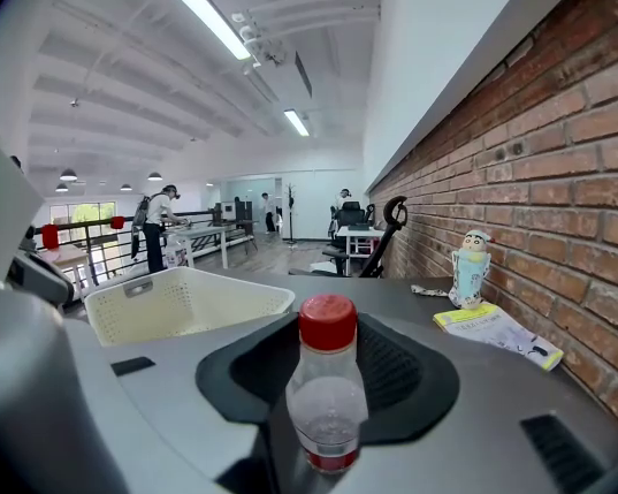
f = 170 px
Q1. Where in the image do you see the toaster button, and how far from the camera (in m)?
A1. not in frame

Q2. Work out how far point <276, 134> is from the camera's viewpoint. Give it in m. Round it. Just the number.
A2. 4.8

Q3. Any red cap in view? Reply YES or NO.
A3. YES

